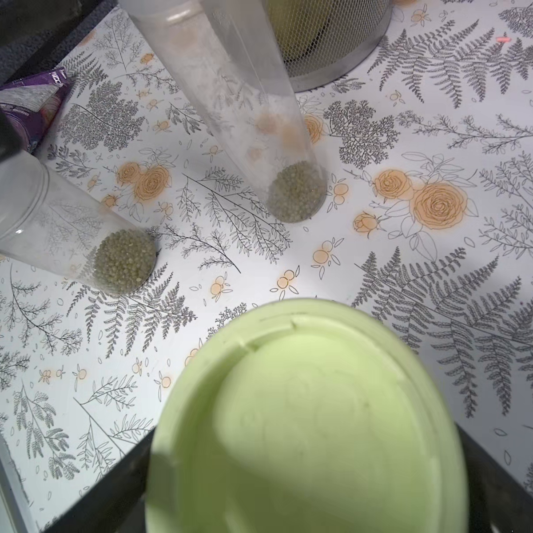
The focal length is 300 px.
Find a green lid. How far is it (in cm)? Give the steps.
Pixel: (304, 415)
Opposite edges: (160, 415), (449, 415)
Apparent size = 449 - 160 = 289 px
Real size ≈ 7.0 cm
Depth = focal length × real size / apparent size = 300 × 7.0 / 289 = 7.3 cm
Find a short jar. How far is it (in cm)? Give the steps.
Pixel: (55, 221)
Opposite edges: (26, 263), (57, 174)
Apparent size = √((57 - 26)² + (263 - 174)²) = 94 px
Real size ≈ 6.3 cm
Depth = focal length × real size / apparent size = 300 × 6.3 / 94 = 20.1 cm
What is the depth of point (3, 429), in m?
0.266
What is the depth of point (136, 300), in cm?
27.7
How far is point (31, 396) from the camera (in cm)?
27.1
